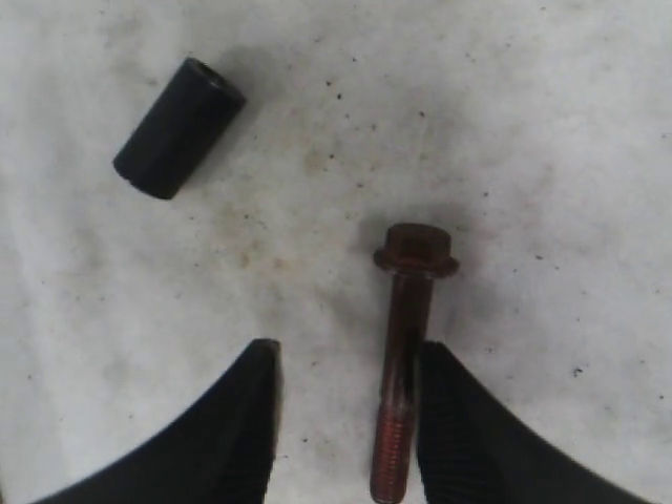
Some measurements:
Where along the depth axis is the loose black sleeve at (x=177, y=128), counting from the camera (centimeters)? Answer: 13.0
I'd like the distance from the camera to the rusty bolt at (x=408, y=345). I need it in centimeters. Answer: 12.8
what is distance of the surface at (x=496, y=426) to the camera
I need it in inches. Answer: 3.1
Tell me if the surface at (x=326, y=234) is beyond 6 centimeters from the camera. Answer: yes
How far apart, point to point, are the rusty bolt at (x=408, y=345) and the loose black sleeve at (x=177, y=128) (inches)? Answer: 3.1
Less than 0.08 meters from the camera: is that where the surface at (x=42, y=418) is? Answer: no
